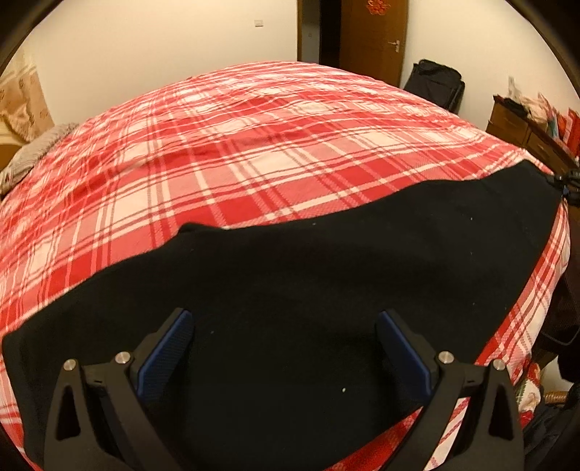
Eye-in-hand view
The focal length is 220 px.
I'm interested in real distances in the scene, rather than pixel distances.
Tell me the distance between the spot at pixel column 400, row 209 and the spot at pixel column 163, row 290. A string stretched from the spot at pixel column 400, row 209 to the spot at pixel column 163, row 290 would measure 181 mm.
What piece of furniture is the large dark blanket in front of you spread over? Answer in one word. Bed
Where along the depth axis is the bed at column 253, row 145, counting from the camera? The depth of the bed at column 253, row 145 is 265 mm.
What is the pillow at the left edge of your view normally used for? It is used to support a person's head while resting or sleeping.
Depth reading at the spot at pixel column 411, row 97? Seen from the camera, the spot at pixel column 411, row 97 lies at a depth of 556 mm.
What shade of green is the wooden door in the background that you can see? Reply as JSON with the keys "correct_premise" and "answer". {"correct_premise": false, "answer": "The wooden door is brown, not green."}
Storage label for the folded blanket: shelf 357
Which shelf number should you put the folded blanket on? Shelf 357
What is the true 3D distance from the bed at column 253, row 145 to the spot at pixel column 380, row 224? The actual distance between the bed at column 253, row 145 and the spot at pixel column 380, row 224 is close to 196 mm.
